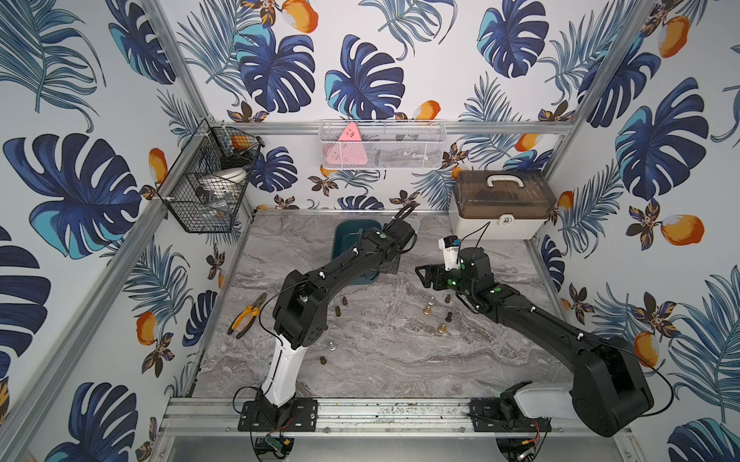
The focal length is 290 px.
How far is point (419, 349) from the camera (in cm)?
87.6
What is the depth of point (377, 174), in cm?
113.7
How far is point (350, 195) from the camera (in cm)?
122.5
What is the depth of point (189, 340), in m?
0.881
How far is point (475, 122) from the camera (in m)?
0.958
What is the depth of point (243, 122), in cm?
95.5
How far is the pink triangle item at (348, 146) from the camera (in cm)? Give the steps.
Actual size: about 12.6 cm
Edges: (348, 125), (348, 166)
Size in pixels = 166 - 125 = 41 px
Depth = focal length * actual size / size in pixels = 290 * 12.6 / 41 = 89.1 cm
